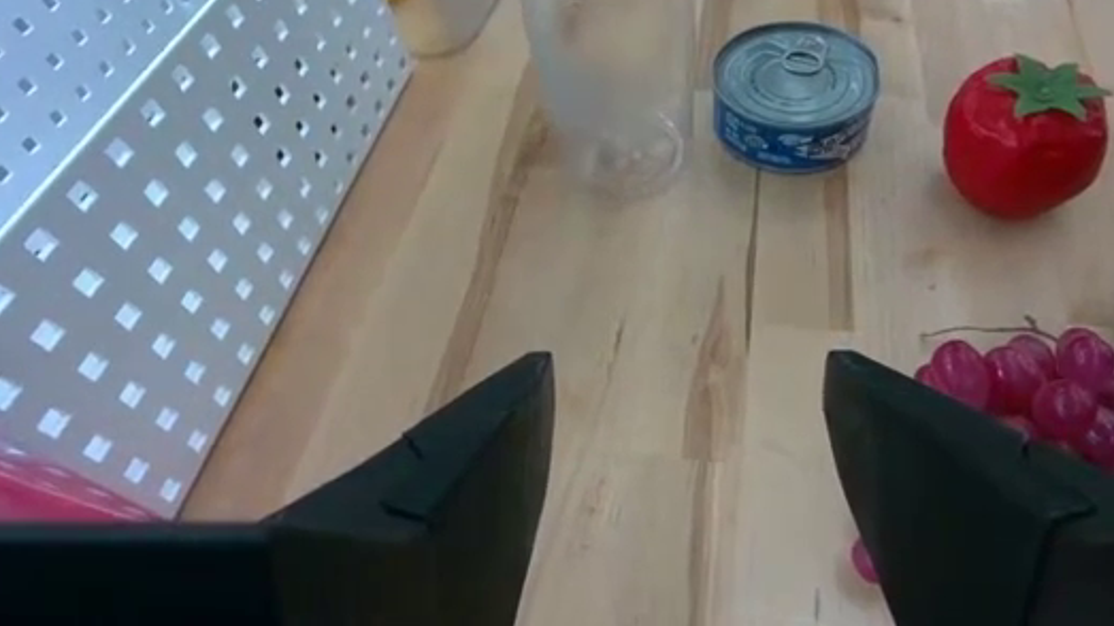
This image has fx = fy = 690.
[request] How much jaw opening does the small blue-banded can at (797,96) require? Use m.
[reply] 0.079 m
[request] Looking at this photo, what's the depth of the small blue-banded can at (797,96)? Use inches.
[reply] 13.3 in
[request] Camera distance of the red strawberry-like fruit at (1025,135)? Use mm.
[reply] 282 mm
